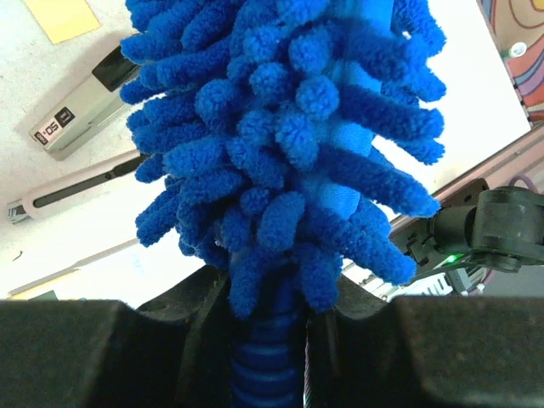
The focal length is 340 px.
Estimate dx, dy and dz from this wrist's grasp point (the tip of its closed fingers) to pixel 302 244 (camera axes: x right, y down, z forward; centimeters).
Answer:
(0.9, -0.8, -6.5)

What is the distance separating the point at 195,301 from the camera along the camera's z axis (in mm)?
79

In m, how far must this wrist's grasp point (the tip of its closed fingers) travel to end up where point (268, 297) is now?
0.062

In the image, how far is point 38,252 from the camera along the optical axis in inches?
12.94

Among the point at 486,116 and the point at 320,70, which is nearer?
the point at 320,70

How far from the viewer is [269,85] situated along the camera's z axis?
7.4cm

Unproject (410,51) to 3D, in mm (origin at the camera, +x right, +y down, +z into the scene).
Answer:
(28, -31, 67)

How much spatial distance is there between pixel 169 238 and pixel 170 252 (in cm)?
1.5

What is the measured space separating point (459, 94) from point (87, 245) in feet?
1.750

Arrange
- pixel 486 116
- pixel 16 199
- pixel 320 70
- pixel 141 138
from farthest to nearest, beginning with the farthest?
pixel 486 116 > pixel 16 199 > pixel 141 138 > pixel 320 70

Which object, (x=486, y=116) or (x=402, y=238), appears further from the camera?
(x=486, y=116)

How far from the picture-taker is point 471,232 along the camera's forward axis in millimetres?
400

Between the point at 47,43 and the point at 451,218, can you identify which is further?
the point at 451,218

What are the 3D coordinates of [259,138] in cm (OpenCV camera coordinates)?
(-0.3, -1.5, 7.8)

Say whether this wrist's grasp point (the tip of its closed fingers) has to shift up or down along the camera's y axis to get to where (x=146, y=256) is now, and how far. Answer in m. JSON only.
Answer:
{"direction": "down", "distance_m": 0.037}

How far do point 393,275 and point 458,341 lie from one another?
0.046 m

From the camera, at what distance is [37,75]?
336mm

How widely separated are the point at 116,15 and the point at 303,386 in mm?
409

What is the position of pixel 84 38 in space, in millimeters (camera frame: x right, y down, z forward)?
(-198, -174, 349)

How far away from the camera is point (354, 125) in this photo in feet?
0.261

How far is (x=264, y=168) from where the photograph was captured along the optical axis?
3.14 inches

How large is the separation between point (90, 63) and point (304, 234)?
14.51 inches

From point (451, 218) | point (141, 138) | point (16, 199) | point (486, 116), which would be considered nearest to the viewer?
point (141, 138)

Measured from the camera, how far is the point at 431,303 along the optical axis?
3.5 centimetres

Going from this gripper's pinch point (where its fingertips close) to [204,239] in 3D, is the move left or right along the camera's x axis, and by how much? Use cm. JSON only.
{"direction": "left", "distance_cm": 1.7}

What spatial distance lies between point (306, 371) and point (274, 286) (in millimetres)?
34

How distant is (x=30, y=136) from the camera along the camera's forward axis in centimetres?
33.1
